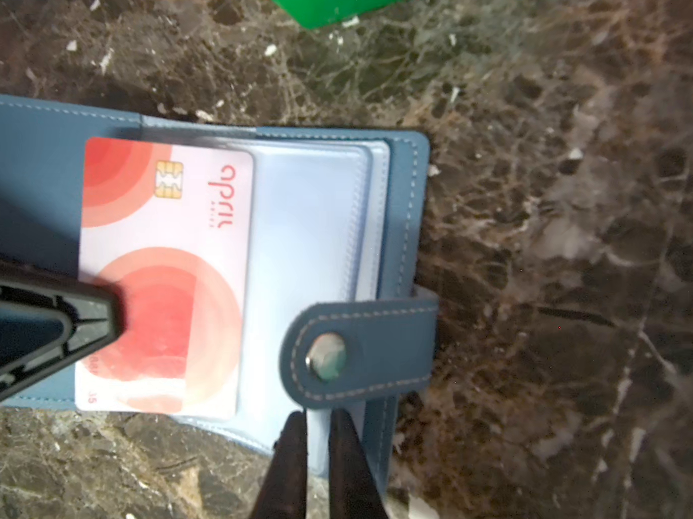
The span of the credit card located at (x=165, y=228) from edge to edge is 55 mm.
